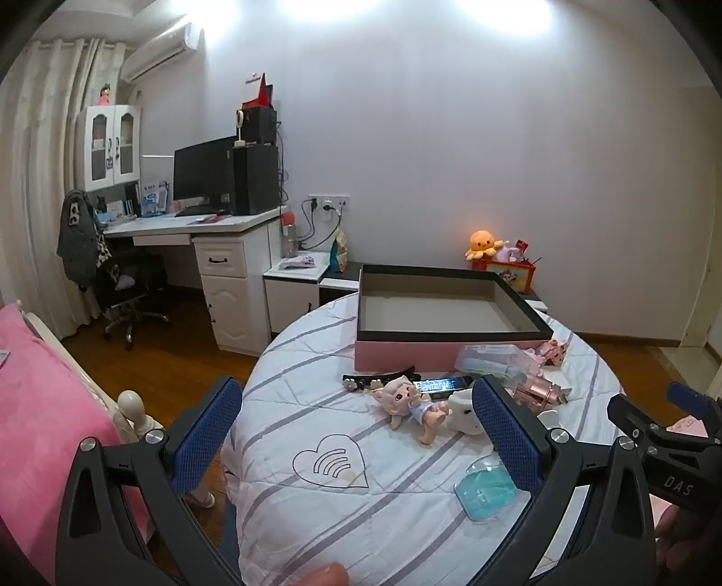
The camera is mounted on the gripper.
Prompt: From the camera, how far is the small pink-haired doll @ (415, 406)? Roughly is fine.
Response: Around 10 inches.

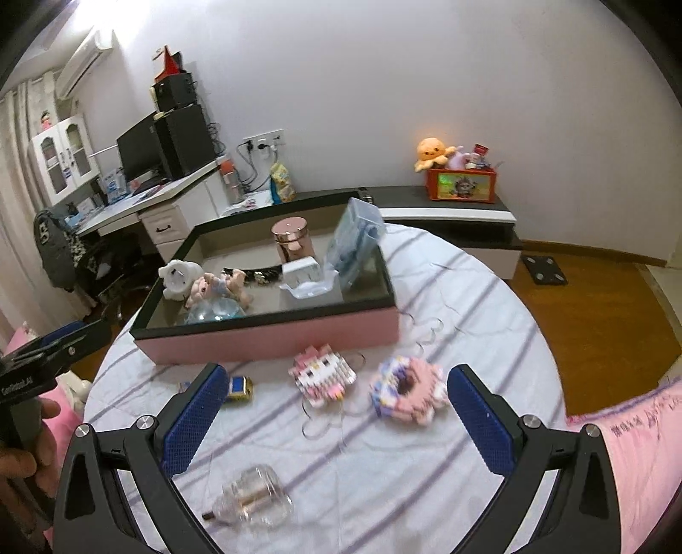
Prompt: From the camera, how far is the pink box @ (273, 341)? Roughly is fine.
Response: Around 9 inches.

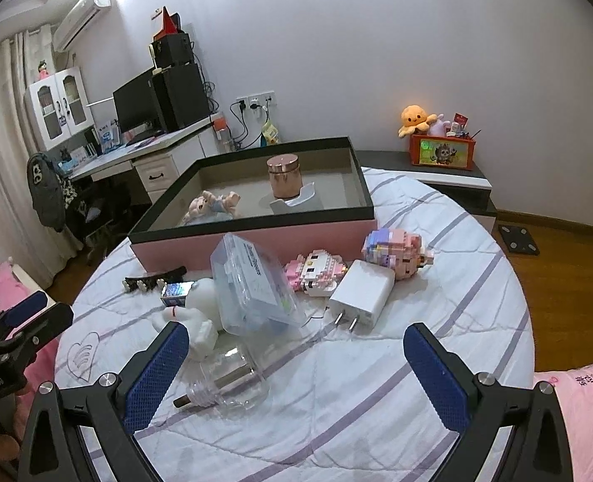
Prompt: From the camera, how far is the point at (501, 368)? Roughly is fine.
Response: Around 5 inches.

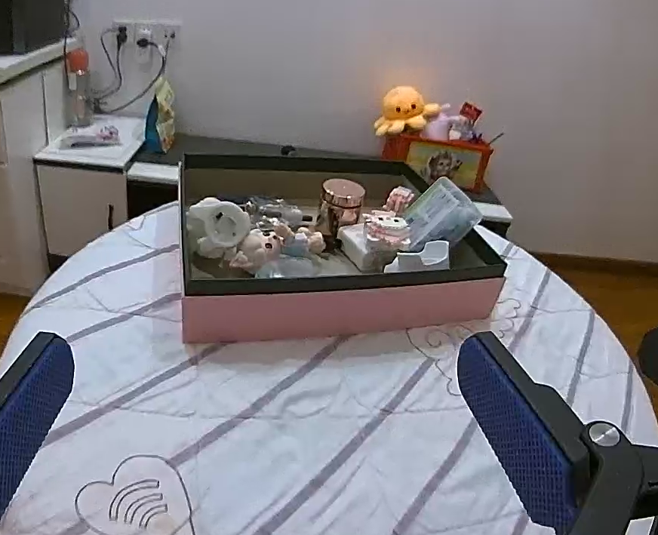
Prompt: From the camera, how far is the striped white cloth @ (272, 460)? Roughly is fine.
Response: Around 11 inches.

